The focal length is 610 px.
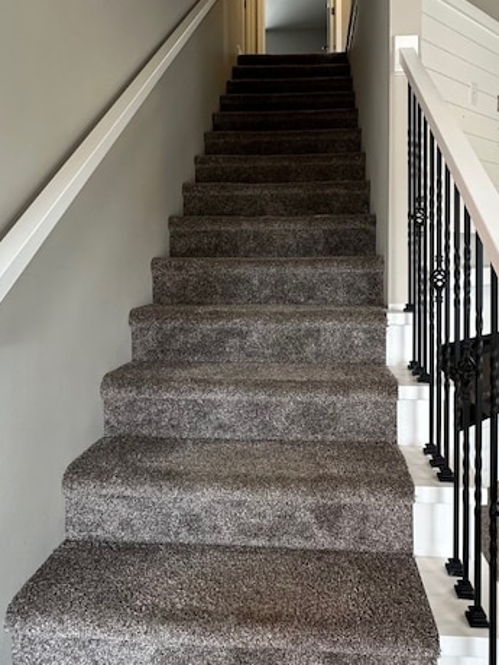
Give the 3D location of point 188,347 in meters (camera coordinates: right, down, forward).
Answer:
(-0.21, 0.04, 2.17)

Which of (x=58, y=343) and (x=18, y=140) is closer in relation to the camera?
(x=18, y=140)

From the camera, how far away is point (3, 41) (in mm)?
1294

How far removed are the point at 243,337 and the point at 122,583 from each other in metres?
0.90

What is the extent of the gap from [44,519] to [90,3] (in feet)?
4.63

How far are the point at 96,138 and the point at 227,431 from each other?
93 cm

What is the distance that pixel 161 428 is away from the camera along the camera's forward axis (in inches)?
76.1

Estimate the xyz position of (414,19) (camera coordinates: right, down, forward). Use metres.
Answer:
(0.58, -1.10, 2.02)

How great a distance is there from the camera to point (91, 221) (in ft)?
6.00

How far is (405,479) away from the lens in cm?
159

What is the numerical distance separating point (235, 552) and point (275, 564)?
0.11 m

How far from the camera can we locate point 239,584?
147 cm

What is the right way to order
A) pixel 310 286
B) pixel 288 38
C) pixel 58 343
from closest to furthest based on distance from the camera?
pixel 58 343
pixel 310 286
pixel 288 38

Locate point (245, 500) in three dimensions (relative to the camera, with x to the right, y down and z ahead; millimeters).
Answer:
(-7, 411, 1594)

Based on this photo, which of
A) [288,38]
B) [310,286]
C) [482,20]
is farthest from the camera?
[288,38]

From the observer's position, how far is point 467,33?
8.95ft

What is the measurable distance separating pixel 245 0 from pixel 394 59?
11.6 ft

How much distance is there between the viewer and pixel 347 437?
1861 millimetres

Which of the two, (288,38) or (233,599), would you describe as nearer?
(233,599)

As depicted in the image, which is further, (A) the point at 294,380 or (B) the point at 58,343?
(A) the point at 294,380

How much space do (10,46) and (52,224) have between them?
1.36 feet

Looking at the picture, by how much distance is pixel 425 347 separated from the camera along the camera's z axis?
187 centimetres

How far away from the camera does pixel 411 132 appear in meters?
1.94
